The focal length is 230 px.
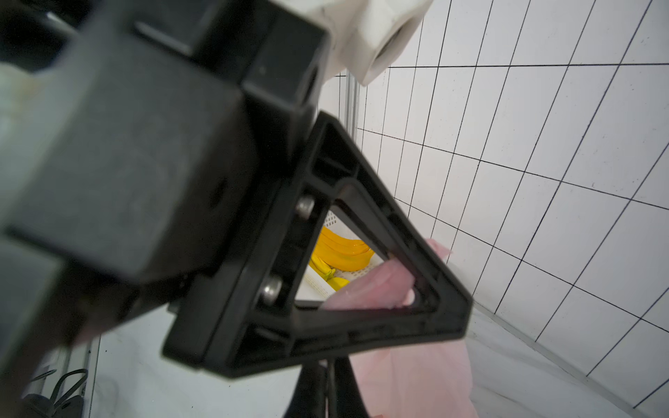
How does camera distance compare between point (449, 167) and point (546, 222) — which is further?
point (449, 167)

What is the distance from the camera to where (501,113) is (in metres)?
0.440

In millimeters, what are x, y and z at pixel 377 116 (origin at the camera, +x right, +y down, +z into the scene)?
(153, -253, 686)

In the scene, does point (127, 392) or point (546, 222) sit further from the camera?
point (546, 222)

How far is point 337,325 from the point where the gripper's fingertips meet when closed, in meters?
0.035

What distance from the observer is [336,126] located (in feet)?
0.200

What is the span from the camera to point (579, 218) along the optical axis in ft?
1.277

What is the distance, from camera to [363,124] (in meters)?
0.736

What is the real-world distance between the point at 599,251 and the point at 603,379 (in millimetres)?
223

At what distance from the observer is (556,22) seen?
35.7cm

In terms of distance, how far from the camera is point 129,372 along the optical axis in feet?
1.360

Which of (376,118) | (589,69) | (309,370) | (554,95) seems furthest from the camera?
(376,118)

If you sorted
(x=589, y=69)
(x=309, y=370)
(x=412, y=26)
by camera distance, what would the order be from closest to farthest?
(x=309, y=370) < (x=412, y=26) < (x=589, y=69)

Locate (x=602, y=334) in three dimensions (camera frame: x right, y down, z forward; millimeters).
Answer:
(476, 201, 401)

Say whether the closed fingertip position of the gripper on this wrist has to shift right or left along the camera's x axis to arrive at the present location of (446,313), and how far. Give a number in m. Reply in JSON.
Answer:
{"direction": "right", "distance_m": 0.042}

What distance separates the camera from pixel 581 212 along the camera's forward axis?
387 mm

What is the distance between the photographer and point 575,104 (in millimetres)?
363

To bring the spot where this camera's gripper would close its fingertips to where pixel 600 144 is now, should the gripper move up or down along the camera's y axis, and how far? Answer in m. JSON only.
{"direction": "up", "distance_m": 0.140}

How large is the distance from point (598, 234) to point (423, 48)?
46.2 centimetres

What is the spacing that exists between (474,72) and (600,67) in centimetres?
17.3

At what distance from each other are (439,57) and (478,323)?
1.773ft

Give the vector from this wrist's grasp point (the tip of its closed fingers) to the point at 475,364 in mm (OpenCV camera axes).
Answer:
(277, 217, 336)

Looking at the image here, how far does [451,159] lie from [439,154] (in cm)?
3.0

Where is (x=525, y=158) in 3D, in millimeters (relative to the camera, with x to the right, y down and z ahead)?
(368, -86, 428)

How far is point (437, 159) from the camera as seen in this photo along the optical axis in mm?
567

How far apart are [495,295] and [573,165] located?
29.0 cm

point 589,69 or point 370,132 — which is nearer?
point 589,69
